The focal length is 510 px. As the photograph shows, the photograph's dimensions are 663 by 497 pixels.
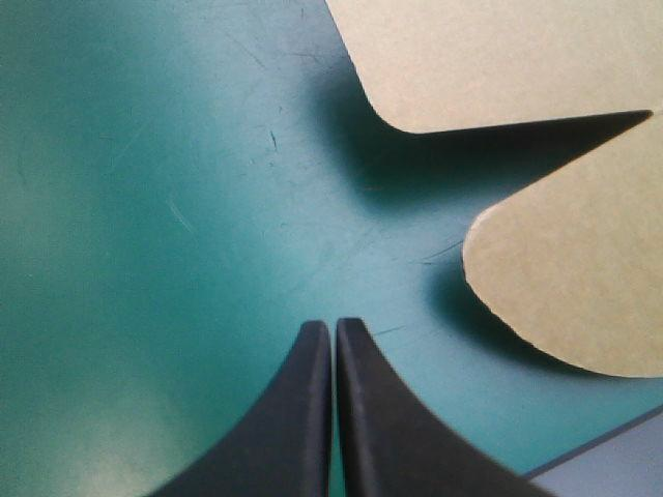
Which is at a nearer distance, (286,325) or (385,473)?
(385,473)

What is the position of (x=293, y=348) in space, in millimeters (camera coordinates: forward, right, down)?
(101, -7, 25)

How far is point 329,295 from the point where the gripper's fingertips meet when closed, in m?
0.071

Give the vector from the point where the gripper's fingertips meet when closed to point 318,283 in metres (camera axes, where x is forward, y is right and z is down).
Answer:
(0.073, -0.005, -0.009)

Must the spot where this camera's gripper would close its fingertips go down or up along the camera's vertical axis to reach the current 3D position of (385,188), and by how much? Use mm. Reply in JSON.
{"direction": "up", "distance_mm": 45}

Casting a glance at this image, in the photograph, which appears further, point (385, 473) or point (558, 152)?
point (558, 152)

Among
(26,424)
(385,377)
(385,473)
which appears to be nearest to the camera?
(385,473)

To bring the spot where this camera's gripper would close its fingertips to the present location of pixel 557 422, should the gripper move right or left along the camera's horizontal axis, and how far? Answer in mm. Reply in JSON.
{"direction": "right", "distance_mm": 77}

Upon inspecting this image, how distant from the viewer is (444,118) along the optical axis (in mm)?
182

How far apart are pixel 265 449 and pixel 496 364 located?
13.5 cm

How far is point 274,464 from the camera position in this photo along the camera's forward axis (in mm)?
65

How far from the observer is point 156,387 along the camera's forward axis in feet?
0.602

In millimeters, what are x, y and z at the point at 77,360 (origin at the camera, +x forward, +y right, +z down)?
(187, -90, 50)

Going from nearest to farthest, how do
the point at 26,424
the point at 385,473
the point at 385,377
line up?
1. the point at 385,473
2. the point at 385,377
3. the point at 26,424

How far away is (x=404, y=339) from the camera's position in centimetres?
18.6

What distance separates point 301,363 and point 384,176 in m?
0.122

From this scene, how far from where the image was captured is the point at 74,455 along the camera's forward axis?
0.584 feet

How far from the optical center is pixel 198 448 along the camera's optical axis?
0.178 m

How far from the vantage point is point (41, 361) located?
0.187 metres

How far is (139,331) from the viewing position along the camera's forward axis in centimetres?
18.9

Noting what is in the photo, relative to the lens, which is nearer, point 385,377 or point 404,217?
point 385,377

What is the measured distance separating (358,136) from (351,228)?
40 millimetres

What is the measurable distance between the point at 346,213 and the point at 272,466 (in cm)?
14.1

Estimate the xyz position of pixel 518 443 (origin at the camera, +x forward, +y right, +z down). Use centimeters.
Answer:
(17.6, 6.5, 7.5)

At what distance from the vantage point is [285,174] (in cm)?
20.6

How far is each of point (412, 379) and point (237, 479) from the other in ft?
0.427

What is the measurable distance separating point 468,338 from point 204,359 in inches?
3.77
